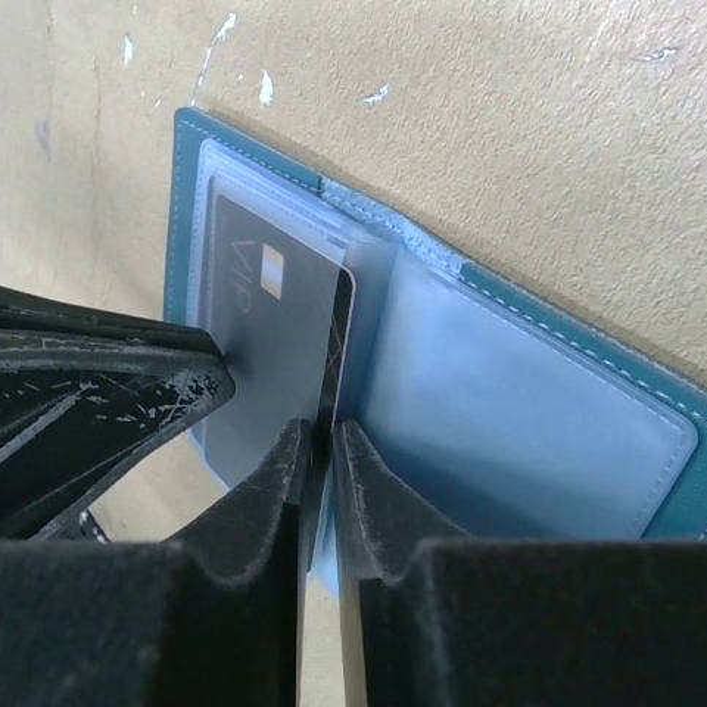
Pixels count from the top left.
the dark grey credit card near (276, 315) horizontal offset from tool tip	Left 1.1 centimeters
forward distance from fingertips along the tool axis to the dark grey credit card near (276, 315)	2.2 centimeters
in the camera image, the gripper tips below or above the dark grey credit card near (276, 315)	Below
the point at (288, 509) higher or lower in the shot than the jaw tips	Lower
